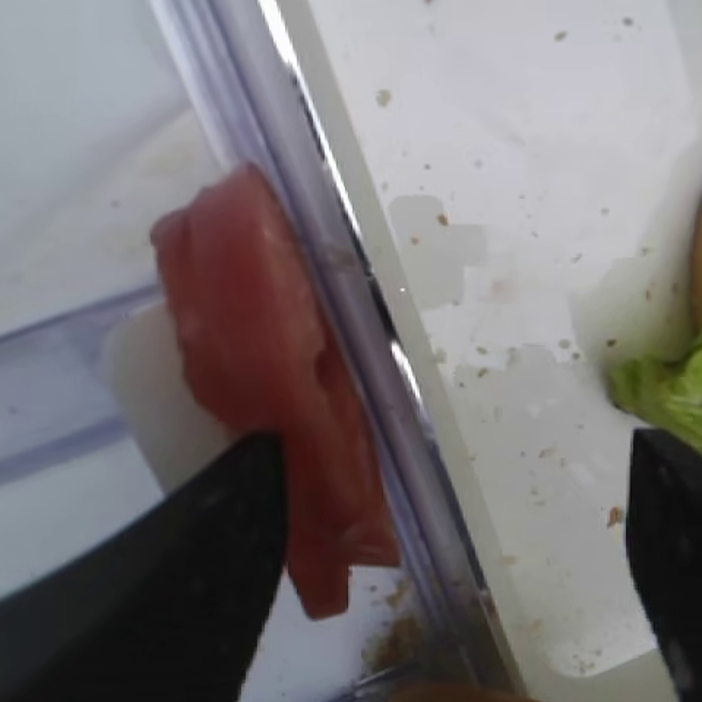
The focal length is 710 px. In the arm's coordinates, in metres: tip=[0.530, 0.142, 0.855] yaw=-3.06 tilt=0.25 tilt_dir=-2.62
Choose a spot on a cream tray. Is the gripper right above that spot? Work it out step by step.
Cream tray: at (489, 344)
Going straight down, the gripper lands at: (392, 350)
Gap right in the picture ≈ 0.027 m
Gap up in the picture ≈ 0.000 m
Picture right, in the arm's axes = (cos(yaw), sin(yaw)) = (cos(-3.06), sin(-3.06)) = (-0.997, -0.082)
Picture up, in the arm's axes = (-sin(yaw), cos(yaw)) = (0.082, -0.997)
Move = gap right × picture right + gap up × picture up = 0.027 × (-0.997, -0.082) + 0.000 × (0.082, -0.997) = (-0.027, -0.002) m
Target = tip + move = (0.530, 0.142) + (-0.027, -0.002) = (0.503, 0.140) m
Length of the move = √((-0.027)² + (-0.002)²) = 0.027 m
Lined up (within 0.02 m)? 0.027 ≥ 0.02, so no
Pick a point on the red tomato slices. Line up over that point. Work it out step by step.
Red tomato slices: at (255, 367)
Going straight down, the gripper lands at: (392, 350)
Gap right in the picture ≈ -0.032 m
Gap up in the picture ≈ 0.019 m, after correcting for the viewing angle (in raw pixels, the point is below the landing spot)
Picture right, in the arm's axes = (cos(yaw), sin(yaw)) = (cos(-3.06), sin(-3.06)) = (-0.997, -0.082)
Picture up, in the arm's axes = (-sin(yaw), cos(yaw)) = (0.082, -0.997)
Move = gap right × picture right + gap up × picture up = -0.032 × (-0.997, -0.082) + 0.019 × (0.082, -0.997) = (0.033, -0.016) m
Target = tip + move = (0.530, 0.142) + (0.033, -0.016) = (0.563, 0.126) m
Length of the move = √(0.033² + (-0.016)²) = 0.037 m
Already lined up (within 0.02 m)? 0.037 ≥ 0.02, so no
